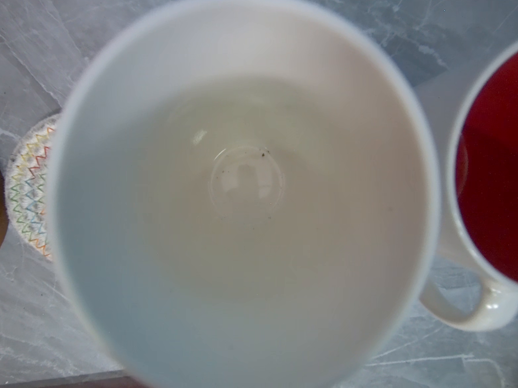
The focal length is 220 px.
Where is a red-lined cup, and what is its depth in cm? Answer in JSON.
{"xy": [507, 146], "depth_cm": 12.1}
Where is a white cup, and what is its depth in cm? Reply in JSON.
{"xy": [447, 94], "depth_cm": 7.6}
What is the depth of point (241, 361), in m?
0.06
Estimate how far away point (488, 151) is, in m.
0.13
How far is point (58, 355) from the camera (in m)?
0.17
